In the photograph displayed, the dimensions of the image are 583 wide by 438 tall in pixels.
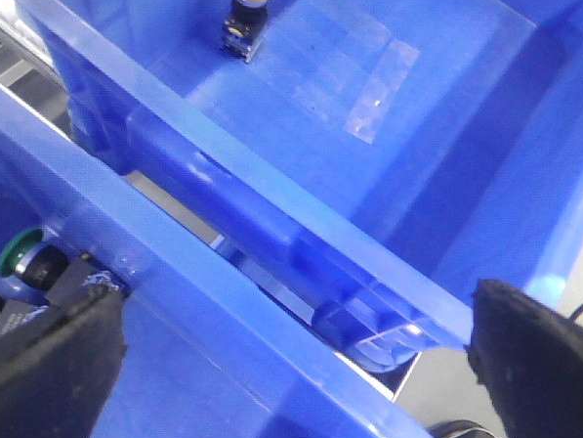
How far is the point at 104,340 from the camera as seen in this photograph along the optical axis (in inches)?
4.23

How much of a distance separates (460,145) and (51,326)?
1.414 feet

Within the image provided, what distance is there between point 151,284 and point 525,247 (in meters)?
0.21

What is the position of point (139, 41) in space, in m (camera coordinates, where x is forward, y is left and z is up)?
(0.403, 0.128, 0.149)

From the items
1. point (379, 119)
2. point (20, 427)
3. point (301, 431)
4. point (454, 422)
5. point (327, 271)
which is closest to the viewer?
point (20, 427)

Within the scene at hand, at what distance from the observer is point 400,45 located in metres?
0.50

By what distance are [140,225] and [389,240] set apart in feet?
0.82

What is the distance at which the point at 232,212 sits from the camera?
0.825ft

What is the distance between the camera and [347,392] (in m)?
0.20

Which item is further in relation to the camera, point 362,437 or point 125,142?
point 125,142

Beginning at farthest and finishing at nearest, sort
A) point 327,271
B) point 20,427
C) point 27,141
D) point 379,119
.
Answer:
point 379,119 → point 327,271 → point 27,141 → point 20,427

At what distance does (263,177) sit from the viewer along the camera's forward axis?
0.750 ft

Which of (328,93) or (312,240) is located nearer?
(312,240)

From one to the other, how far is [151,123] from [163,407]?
0.20m

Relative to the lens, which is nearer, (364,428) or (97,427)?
(364,428)

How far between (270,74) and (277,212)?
10.47 inches

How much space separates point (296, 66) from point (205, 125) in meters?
0.26

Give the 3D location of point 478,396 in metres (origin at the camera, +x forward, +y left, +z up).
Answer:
(1.160, -0.443, -0.418)

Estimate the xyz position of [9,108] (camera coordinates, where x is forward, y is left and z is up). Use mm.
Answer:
(224, 131, 52)

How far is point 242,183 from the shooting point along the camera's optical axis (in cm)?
22.9

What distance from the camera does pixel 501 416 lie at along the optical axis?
10.6cm

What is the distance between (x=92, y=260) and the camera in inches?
13.21

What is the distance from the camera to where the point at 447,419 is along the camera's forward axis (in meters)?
1.13
